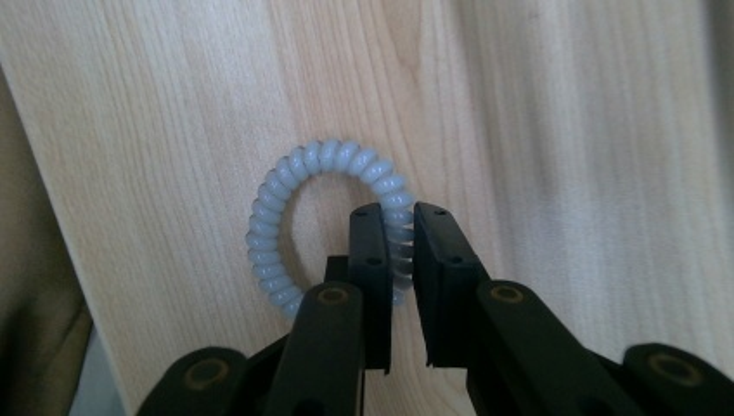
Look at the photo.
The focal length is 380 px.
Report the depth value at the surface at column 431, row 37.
Approx. 11.0 cm.
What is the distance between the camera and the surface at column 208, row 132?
Approx. 11.5 cm.
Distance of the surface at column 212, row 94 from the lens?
Approx. 11.3 cm.
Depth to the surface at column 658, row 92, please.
Approx. 11.3 cm.
